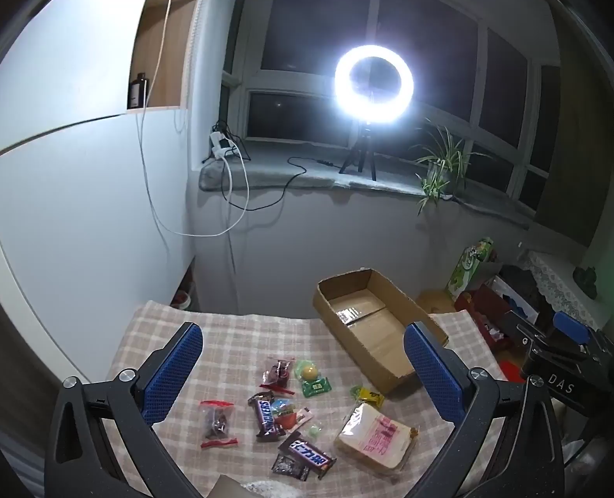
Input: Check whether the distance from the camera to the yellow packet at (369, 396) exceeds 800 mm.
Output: no
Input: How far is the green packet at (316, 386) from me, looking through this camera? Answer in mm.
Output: 346 mm
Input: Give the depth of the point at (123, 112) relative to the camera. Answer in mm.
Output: 279 mm
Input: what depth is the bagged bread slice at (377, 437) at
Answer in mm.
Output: 238 mm
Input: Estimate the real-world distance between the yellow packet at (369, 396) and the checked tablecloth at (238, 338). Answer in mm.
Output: 254 mm
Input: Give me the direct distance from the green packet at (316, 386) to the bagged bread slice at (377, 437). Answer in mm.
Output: 137 mm
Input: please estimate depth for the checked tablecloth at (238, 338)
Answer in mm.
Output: 409 mm
